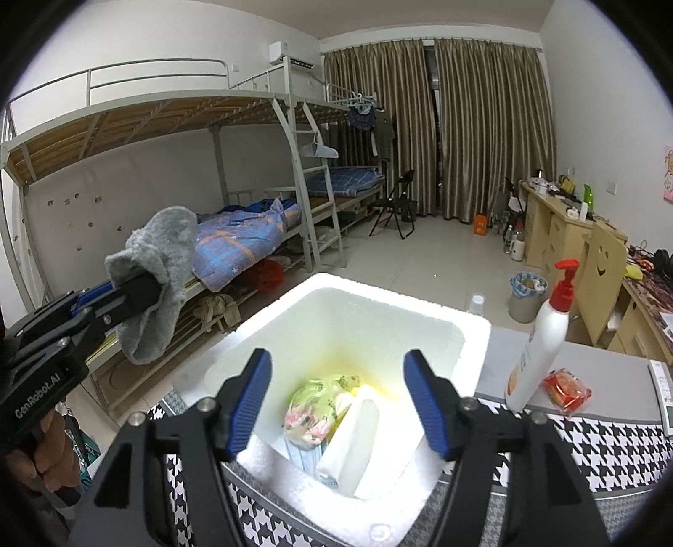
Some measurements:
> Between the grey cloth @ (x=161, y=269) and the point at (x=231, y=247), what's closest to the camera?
grey cloth @ (x=161, y=269)
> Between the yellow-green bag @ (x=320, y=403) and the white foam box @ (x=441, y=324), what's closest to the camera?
white foam box
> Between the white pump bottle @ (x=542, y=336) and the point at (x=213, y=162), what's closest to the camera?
white pump bottle @ (x=542, y=336)
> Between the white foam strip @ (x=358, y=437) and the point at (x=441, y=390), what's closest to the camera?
point at (x=441, y=390)
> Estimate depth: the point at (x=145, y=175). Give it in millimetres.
1529
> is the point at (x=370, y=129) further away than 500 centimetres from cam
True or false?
false
